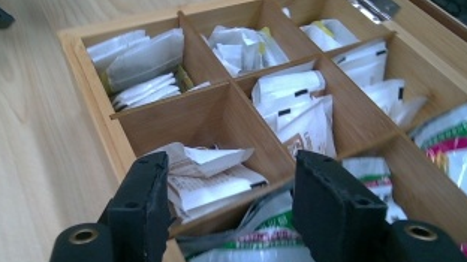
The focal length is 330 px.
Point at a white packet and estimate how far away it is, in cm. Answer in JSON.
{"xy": [148, 60], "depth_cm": 21.5}
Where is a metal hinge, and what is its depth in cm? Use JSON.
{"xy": [376, 6], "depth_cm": 25.1}
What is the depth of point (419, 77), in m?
0.228
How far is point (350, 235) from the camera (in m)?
0.071
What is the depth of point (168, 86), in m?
0.212
